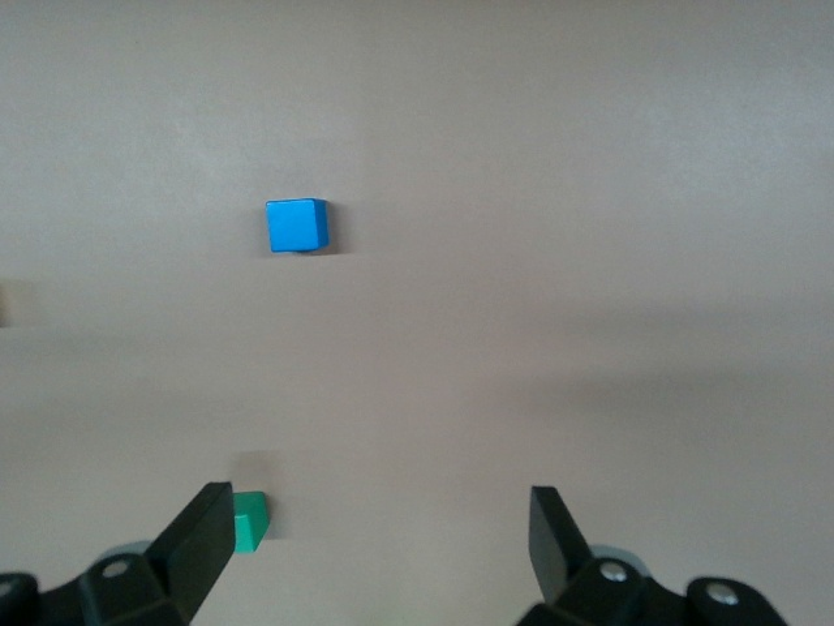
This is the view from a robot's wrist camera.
(1) you're the gripper. is the blue block less than 30 inches from your fingertips?
Solution: Yes
